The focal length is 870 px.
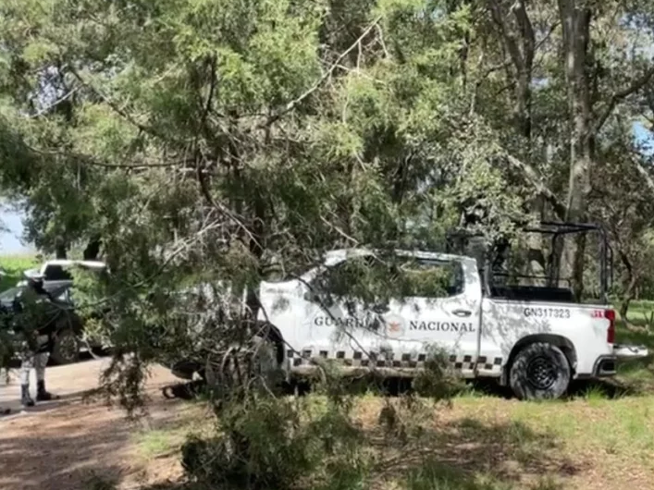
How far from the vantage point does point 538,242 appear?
689 inches

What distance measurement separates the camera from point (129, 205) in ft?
17.8

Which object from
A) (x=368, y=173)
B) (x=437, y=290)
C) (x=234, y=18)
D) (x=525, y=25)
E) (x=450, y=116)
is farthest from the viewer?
(x=525, y=25)

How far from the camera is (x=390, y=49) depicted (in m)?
5.42

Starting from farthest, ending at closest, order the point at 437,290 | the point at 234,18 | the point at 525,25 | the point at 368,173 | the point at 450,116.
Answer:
1. the point at 525,25
2. the point at 450,116
3. the point at 437,290
4. the point at 368,173
5. the point at 234,18

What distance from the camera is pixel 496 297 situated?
1073cm

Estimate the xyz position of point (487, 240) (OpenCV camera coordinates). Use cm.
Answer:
(229, -6, 1228)

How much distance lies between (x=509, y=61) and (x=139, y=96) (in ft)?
56.6

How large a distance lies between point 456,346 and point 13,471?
16.8ft

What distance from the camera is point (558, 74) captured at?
2210 centimetres

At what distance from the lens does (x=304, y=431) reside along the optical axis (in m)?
5.62

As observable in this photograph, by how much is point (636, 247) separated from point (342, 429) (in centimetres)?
3156

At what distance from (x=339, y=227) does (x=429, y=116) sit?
0.96m

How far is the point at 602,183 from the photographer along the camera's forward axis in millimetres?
28844

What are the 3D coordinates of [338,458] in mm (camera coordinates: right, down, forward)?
(77, 1460, 5982)

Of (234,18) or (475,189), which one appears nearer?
(234,18)

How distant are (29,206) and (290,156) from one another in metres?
1.62

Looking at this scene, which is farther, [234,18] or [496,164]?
[496,164]

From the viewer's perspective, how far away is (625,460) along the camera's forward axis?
8.02 m

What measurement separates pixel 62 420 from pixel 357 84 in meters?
6.63

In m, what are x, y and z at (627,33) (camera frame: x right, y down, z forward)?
(7.18, -5.05, 20.44)

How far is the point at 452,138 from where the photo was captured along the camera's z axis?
43.4 ft

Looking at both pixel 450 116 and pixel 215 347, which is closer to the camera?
pixel 215 347
